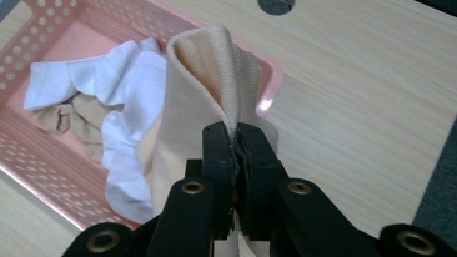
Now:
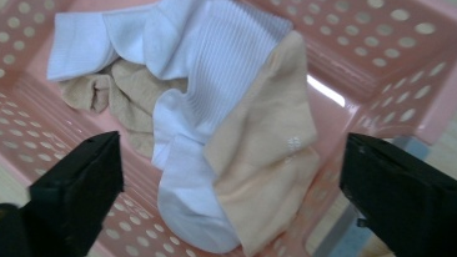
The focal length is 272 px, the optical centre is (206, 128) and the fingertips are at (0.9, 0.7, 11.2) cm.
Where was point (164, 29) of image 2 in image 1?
[108, 71]
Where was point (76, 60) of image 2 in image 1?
[46, 95]
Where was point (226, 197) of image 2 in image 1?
[153, 184]
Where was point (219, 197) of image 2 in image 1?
[148, 185]
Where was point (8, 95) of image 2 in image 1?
out of view
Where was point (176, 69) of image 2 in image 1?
[118, 98]
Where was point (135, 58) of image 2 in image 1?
[89, 91]
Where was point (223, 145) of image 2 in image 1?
[147, 145]
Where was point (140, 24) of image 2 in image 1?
[92, 69]
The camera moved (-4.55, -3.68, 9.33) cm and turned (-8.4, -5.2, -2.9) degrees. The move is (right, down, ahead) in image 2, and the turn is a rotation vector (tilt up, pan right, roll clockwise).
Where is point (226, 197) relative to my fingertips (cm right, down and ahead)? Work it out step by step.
In image 1: (153, 184)
Lens distortion: small
Corrected for the turn = (153, 184) rotated by (8.4, 5.2, 2.9) degrees = (177, 141)
Parallax in y = 141 - 197 = -56 px
Pixels from centre = 141 - 128 = 13 px
Depth = (focal length × move down - pixels from centre × move ahead) / parallax = (272 × (-3.68) - 13 × 9.33) / (-56) = (-1000.96 - 121.29) / (-56) = -1122.25 / (-56) = 20.0 cm
Right of the camera = (x - centre x) × depth / focal length = (226 - 206) × 20.0 / 272 = 1.5 cm
Down from the camera = (y - centre y) × depth / focal length = (197 - 128) × 20.0 / 272 = 5.1 cm
From the fingertips = (right, down, depth) - fingertips = (1.5, 5.1, 20.0) - (0.9, 0.7, 11.2) = (0.6, 4.4, 8.8) cm
Between the fingers? no
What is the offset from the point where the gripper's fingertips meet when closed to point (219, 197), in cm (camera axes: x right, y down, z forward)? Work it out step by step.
In image 1: (148, 185)
Lens distortion: small
Corrected for the turn = (148, 185) rotated by (8.4, 5.2, 2.9) degrees = (173, 142)
Parallax in y = 142 - 197 = -55 px
Pixels from centre = 142 - 128 = 14 px
Depth = (focal length × move down - pixels from centre × move ahead) / parallax = (272 × (-3.68) - 14 × 9.33) / (-55) = (-1000.96 - 130.62) / (-55) = -1131.58 / (-55) = 20.6 cm
Right of the camera = (x - centre x) × depth / focal length = (219 - 206) × 20.6 / 272 = 1.0 cm
Down from the camera = (y - centre y) × depth / focal length = (197 - 128) × 20.6 / 272 = 5.2 cm
From the fingertips = (right, down, depth) - fingertips = (1.0, 5.2, 20.6) - (0.9, 0.7, 11.2) = (0.1, 4.5, 9.4) cm
Between the fingers? no
